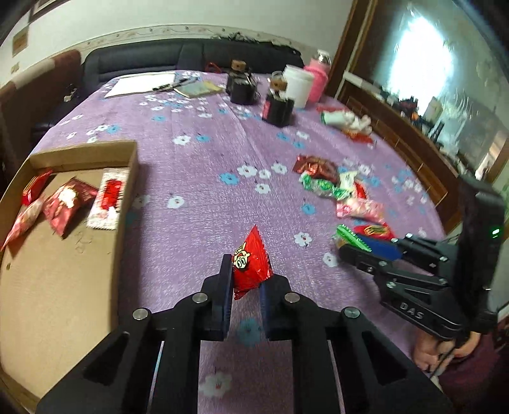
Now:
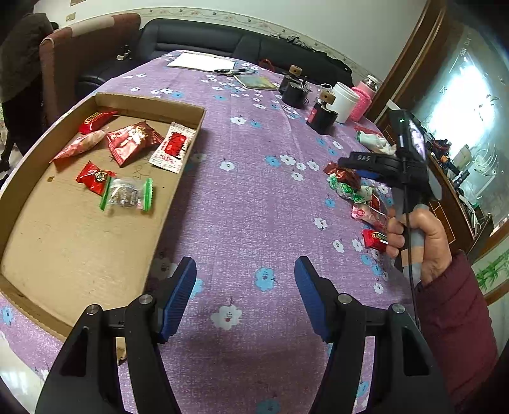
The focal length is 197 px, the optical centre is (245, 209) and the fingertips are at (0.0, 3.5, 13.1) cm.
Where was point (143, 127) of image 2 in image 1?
[73, 184]
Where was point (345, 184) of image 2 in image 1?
[322, 180]
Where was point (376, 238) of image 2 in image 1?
[371, 234]
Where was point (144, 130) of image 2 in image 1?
[74, 187]
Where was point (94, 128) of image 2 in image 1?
[33, 198]
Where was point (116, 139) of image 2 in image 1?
[51, 208]
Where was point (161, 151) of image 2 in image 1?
[97, 208]
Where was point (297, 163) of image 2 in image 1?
[259, 171]
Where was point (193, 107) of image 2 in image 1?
[124, 141]
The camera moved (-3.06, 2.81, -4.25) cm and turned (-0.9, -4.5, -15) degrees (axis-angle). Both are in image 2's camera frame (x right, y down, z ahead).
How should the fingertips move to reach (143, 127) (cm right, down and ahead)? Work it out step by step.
In image 1: (73, 184)
Lens distortion: too large to triangulate
Depth ≈ 20.5 cm
Right of the camera ≈ -12.5 cm
Down from the camera ≈ -10.2 cm
From the fingertips = (right, down, depth) - fingertips = (-12.5, -10.2, 20.5) - (0.0, 3.5, 13.1) = (-12.5, -13.7, 7.4) cm
Would the fingertips close on that exact spot? no
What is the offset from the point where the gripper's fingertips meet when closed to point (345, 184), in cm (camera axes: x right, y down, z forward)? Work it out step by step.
In image 1: (322, 180)
Lens distortion: too large to triangulate
Depth ≈ 28.0 cm
Right of the camera ≈ 15.9 cm
Down from the camera ≈ -3.9 cm
From the fingertips = (right, down, depth) - fingertips = (15.9, -3.9, 28.0) - (0.0, 3.5, 13.1) = (15.9, -7.4, 14.9) cm
Would the fingertips close on that exact spot? no
